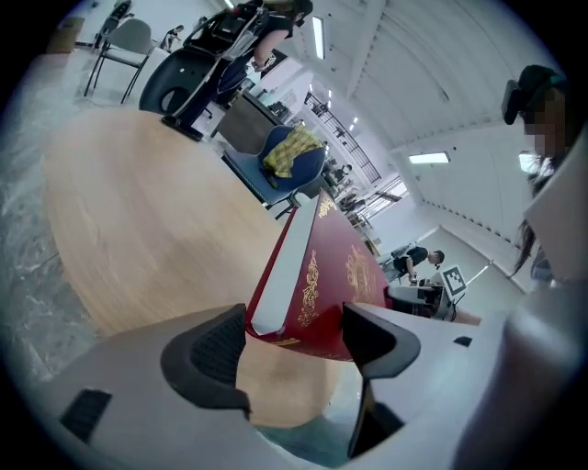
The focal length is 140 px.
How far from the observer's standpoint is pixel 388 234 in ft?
11.538

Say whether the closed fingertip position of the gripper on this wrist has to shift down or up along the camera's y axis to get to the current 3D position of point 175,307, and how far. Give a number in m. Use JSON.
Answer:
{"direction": "down", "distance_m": 0.035}

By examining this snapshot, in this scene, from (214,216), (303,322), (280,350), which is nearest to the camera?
(303,322)

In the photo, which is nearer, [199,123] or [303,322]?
[303,322]

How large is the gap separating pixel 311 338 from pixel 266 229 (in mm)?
374

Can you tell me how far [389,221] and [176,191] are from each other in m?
4.773

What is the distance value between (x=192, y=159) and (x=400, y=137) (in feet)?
13.614

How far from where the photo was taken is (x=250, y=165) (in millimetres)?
705

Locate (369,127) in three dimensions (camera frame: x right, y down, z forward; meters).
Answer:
(2.000, -2.951, 2.763)

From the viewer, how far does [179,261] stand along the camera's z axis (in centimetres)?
17.5

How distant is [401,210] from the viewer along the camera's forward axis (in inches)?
143.90

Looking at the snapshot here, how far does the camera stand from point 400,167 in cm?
293.6

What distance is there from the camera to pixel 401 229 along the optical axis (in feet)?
10.830

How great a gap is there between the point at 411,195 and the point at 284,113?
4415 mm

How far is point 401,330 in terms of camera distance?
4.5 centimetres

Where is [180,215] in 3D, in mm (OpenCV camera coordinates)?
(-209, -45, 214)

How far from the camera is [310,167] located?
2.824 ft

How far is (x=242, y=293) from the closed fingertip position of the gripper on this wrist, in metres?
0.164

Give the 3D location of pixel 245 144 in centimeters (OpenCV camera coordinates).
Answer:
(-54.5, -109.2, 136.2)

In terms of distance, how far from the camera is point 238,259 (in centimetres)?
27.1

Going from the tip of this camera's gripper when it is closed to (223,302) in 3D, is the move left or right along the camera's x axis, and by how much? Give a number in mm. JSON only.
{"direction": "left", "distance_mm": 119}

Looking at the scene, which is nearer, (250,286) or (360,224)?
(250,286)

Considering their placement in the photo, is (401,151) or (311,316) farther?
(401,151)

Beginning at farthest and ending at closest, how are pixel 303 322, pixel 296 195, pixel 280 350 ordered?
pixel 296 195 > pixel 280 350 > pixel 303 322

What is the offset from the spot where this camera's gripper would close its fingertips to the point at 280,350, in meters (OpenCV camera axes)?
(-0.032, 0.155, 0.109)

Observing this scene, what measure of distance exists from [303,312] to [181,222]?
0.845 ft
